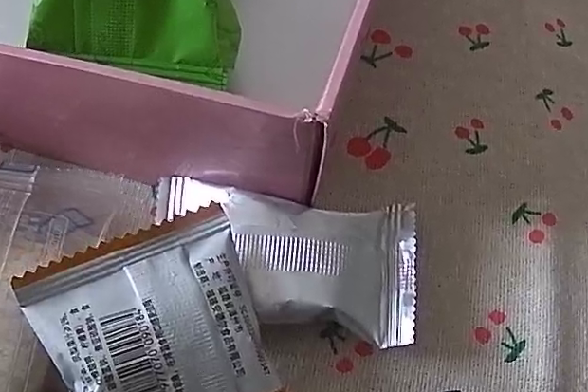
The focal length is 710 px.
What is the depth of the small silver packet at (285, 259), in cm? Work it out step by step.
True size ≈ 2.8 cm
Opposite edges: (278, 323), (293, 203)
Size in pixels = √((293 - 278)² + (323 - 203)²) = 121 px
Depth = focal length · true size / size in pixels = 710 · 2.8 / 121 = 16.4 cm
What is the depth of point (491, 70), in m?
0.203
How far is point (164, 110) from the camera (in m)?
0.151
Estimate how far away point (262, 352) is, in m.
0.150
